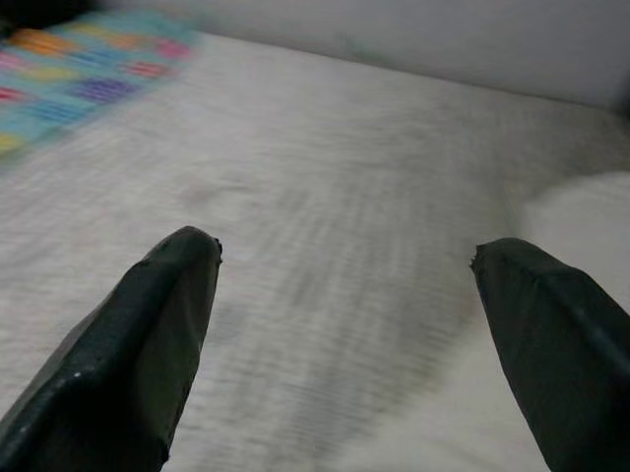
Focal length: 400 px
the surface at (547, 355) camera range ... 7.2 cm.
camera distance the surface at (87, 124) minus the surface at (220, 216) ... 20.0 cm.
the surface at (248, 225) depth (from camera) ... 63.9 cm.
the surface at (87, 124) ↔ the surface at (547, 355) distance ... 97.3 cm.
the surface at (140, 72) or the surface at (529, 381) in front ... The surface at (529, 381).
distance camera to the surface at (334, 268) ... 58.2 cm.
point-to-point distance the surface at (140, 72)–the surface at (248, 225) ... 70.4 cm.
